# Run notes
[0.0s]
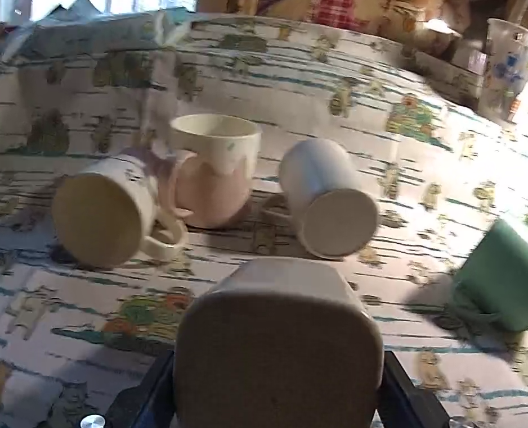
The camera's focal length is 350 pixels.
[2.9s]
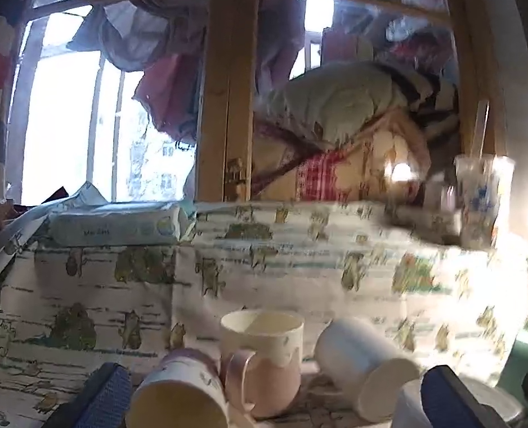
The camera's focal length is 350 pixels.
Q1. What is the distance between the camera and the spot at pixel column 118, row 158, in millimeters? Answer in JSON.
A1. {"answer_mm": 1737}

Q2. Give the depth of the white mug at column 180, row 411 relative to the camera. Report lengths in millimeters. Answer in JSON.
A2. {"answer_mm": 215}

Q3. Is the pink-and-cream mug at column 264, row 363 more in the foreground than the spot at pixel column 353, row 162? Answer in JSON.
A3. {"answer": true}

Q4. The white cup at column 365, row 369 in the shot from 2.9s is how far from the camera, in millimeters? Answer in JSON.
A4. {"answer_mm": 278}

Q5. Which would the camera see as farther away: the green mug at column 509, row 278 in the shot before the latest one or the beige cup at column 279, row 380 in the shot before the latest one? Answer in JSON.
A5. {"answer": "green mug"}

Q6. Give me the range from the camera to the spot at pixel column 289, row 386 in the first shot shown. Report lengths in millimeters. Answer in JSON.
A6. {"answer_mm": 87}

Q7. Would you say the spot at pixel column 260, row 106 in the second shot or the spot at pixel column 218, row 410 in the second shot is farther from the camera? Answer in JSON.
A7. {"answer": "spot at pixel column 260, row 106 in the second shot"}

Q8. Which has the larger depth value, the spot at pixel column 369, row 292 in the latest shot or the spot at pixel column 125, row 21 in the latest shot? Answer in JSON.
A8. {"answer": "spot at pixel column 125, row 21 in the latest shot"}

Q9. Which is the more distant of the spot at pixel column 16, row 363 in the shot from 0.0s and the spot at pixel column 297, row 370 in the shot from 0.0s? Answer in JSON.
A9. {"answer": "spot at pixel column 16, row 363 in the shot from 0.0s"}

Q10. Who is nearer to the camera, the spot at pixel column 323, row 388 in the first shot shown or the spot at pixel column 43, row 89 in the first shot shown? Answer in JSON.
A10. {"answer": "spot at pixel column 323, row 388 in the first shot shown"}

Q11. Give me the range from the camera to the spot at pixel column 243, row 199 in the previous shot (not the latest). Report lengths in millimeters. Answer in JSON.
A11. {"answer_mm": 317}

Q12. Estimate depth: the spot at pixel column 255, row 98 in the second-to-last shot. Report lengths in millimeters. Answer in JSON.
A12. {"answer_mm": 418}

